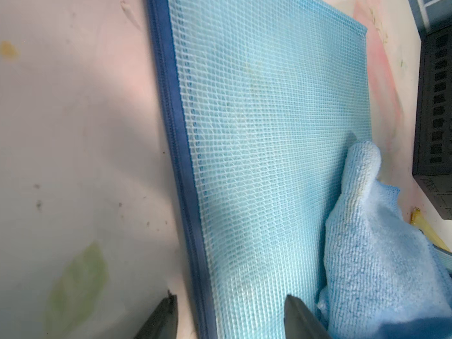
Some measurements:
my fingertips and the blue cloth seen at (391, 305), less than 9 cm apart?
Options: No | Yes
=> No
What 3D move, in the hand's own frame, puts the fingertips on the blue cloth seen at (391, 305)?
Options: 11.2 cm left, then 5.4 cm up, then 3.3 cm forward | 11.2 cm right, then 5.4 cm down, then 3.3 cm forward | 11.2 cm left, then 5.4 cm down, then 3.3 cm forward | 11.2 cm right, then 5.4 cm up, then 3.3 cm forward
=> 11.2 cm right, then 5.4 cm down, then 3.3 cm forward
